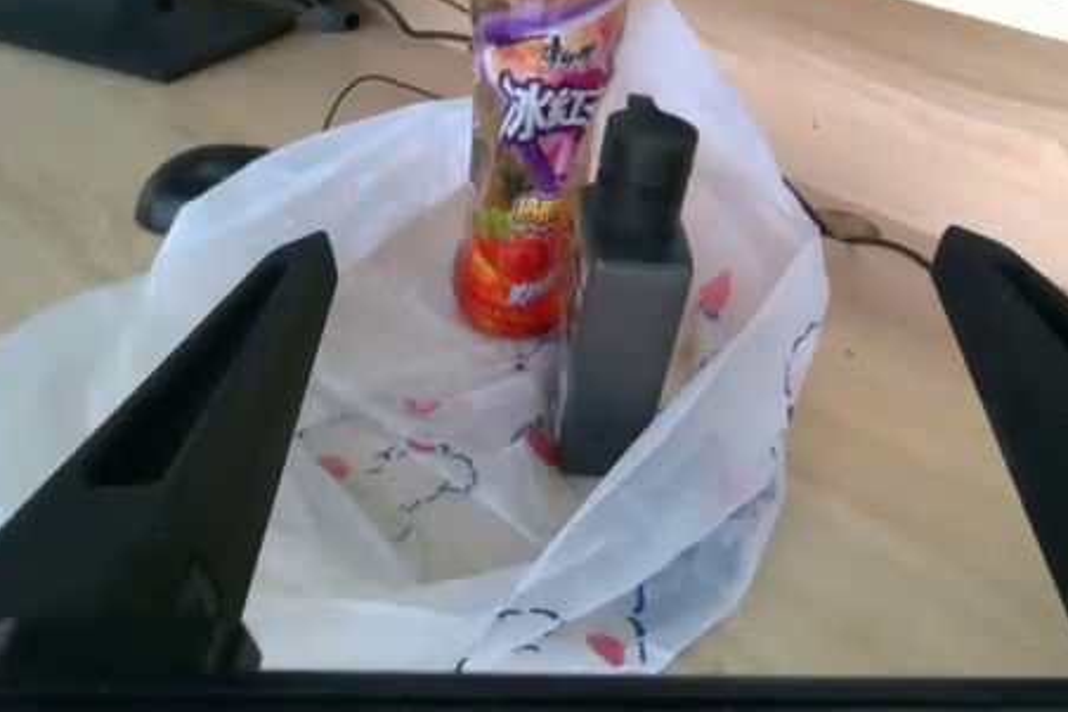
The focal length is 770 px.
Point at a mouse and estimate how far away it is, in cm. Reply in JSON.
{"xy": [199, 166], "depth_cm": 40.4}
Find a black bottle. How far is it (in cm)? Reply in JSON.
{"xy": [624, 306], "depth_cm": 25.9}
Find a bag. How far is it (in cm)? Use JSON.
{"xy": [577, 602], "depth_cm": 22.3}
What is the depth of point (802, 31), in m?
0.48
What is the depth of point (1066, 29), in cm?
38.1
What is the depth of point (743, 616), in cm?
27.0
